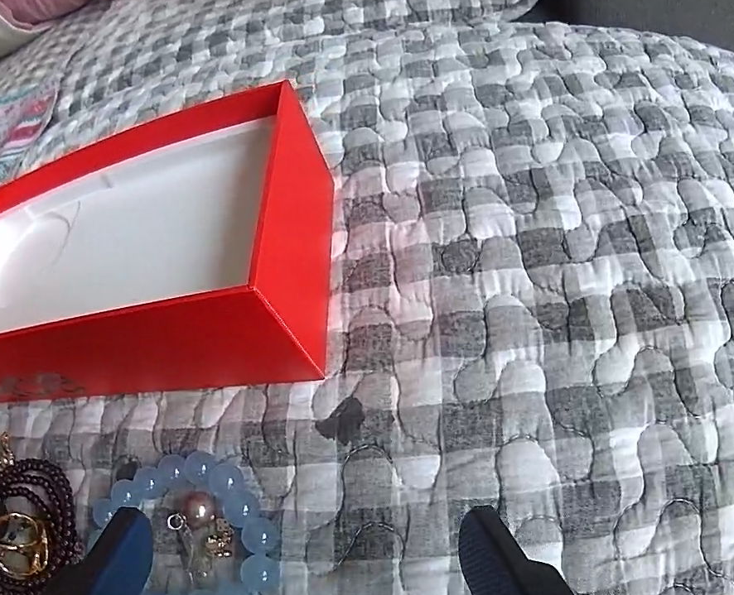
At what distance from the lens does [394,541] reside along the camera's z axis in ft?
0.450

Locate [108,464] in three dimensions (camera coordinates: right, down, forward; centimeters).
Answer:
(-10.1, 6.3, 17.2)

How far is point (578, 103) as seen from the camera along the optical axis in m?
0.214

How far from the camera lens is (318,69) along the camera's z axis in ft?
0.905

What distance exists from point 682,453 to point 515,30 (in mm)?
241

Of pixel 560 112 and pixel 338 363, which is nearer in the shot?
pixel 338 363

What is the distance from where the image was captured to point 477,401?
0.510ft

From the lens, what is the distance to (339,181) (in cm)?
21.9

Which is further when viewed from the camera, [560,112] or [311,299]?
[560,112]

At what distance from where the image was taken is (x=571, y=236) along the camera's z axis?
0.589ft

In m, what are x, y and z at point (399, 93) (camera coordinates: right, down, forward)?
(0.018, -0.104, 0.242)

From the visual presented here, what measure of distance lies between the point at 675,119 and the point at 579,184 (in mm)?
73

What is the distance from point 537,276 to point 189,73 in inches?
11.08

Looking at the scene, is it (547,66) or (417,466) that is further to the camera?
(547,66)

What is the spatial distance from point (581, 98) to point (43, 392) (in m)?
0.282

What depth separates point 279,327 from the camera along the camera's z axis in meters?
0.139

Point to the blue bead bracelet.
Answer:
[234, 568]

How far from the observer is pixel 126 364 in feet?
0.532
